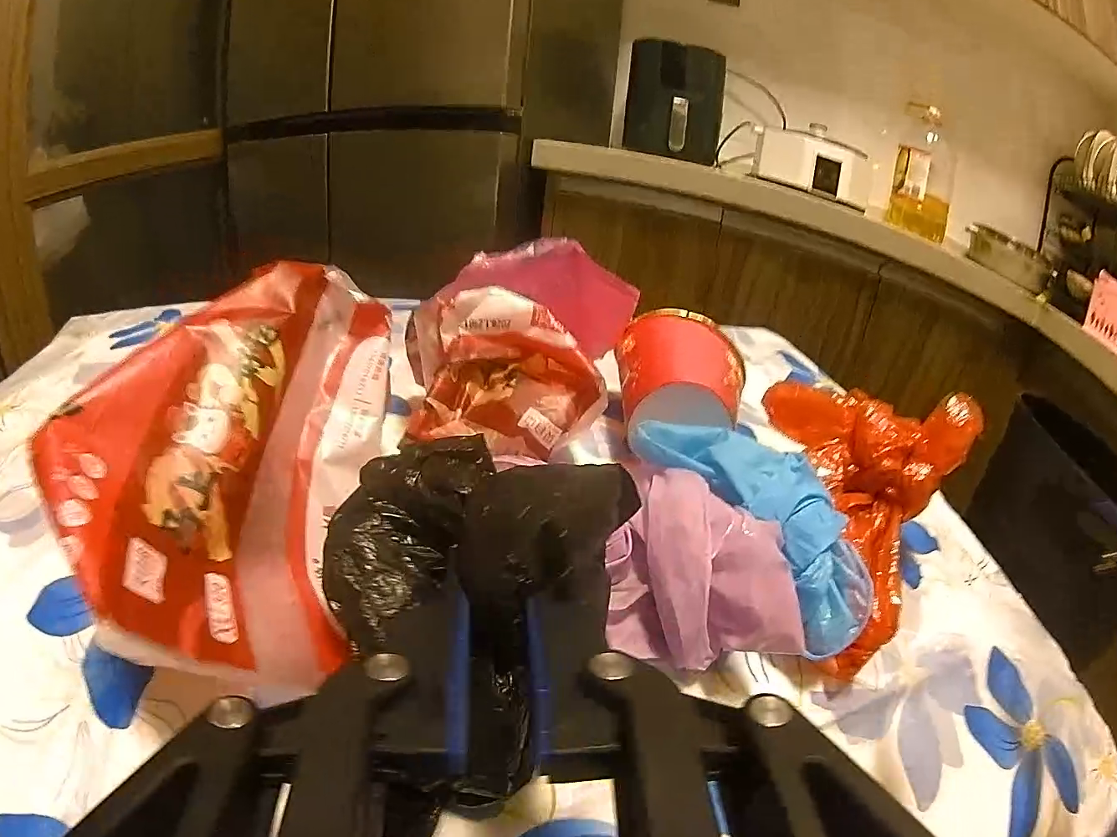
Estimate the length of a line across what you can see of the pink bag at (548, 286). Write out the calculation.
True size ≈ 8.8 cm
Edges: (475, 259), (630, 317)
Size in the image = √((630 - 475)² + (317 - 259)²) = 165 px
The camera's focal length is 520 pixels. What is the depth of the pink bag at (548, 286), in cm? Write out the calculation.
Distance = focal length × true size / size in the image = 520 × 8.8 / 165 = 27.7 cm
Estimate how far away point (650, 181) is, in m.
0.741
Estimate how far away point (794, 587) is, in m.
0.136
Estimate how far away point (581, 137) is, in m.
0.978
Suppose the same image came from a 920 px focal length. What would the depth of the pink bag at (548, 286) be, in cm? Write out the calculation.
Distance = focal length × true size / size in the image = 920 × 8.8 / 165 = 49.1 cm
